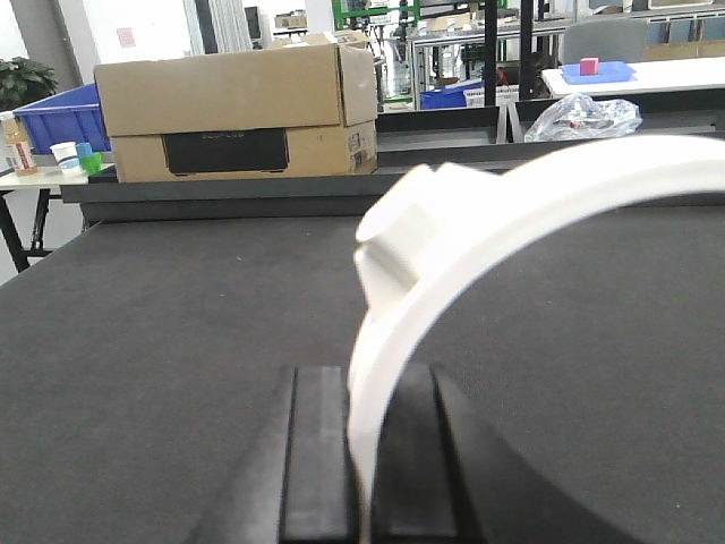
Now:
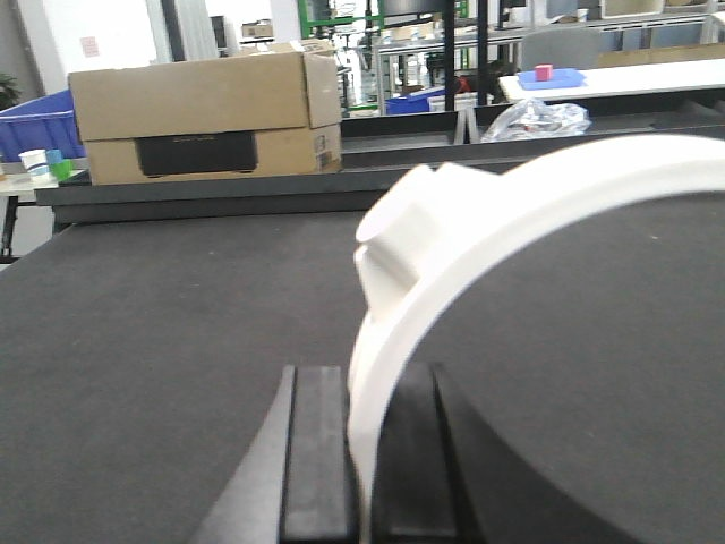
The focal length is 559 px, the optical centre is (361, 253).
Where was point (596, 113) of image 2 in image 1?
[648, 110]
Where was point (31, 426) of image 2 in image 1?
[40, 452]
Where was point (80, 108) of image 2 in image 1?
[106, 102]
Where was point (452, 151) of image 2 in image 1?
[494, 150]
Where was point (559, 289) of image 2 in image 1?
[621, 312]
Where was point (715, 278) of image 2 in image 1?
out of view
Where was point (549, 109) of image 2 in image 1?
[599, 105]
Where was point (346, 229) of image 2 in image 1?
hidden
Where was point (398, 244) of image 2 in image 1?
moved
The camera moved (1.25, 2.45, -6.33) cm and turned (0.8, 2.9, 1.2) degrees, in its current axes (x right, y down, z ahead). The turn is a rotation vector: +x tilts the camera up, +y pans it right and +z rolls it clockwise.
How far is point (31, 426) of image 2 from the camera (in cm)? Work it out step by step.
Match in image 1: (40, 452)
Lens distortion: small
Corrected for the turn = (40, 452) rotated by (-0.8, -2.9, -1.2) degrees = (4, 474)
Parallax in y = 474 − 426 = 48 px
Pixels from centre = 474 − 253 = 221 px
Depth = (focal length × move down − pixels from centre × move ahead) / parallax = (559 × 2.45 − 221 × (-6.33)) / 48 = (1369.55 − (-1398.93)) / 48 = 2768.48 / 48 = 57.7 cm
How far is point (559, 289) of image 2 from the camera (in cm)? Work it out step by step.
Match in image 1: (621, 312)
Lens distortion: small
Corrected for the turn = (621, 312) rotated by (-0.8, -2.9, -1.2) degrees = (589, 313)
Parallax in x = 589 − 559 = 30 px
Pixels from centre = 589 − 361 = 228 px
Depth = (focal length × move right − pixels from centre × move ahead) / parallax = (559 × 1.25 − 228 × (-6.33)) / 30 = (698.75 − (-1443.24)) / 30 = 2141.99 / 30 = 71.4 cm
